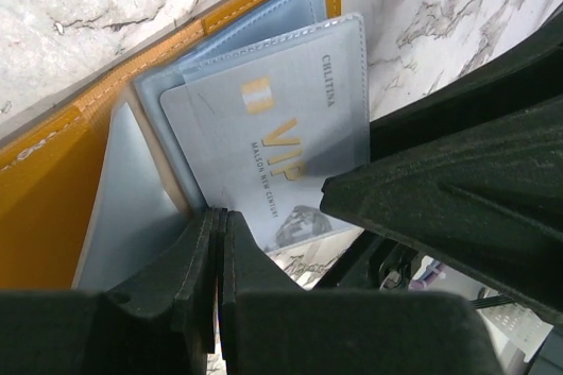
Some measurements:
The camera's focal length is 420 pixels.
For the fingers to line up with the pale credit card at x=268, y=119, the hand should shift 1.6cm to the right.
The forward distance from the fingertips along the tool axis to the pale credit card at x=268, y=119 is 1.2cm.
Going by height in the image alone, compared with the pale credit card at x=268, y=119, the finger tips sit lower.
